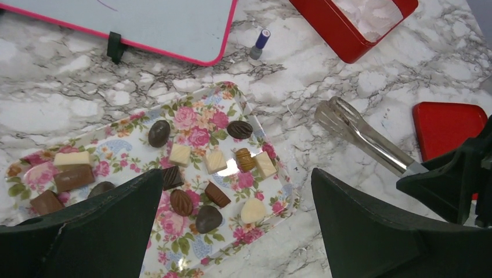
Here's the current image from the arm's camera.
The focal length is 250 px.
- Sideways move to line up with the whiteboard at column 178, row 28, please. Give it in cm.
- Left: 8.1 cm
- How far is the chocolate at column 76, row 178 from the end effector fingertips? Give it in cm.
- 22.8 cm
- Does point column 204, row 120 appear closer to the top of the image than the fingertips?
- Yes
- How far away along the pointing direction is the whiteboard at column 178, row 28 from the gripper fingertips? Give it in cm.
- 23.9 cm
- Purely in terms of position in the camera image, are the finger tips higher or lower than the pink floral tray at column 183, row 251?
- Higher
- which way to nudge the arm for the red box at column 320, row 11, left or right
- Right
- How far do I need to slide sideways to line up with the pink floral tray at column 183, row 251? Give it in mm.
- Left: 72 mm
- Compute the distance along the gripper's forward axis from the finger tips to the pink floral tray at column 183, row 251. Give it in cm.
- 1.3 cm
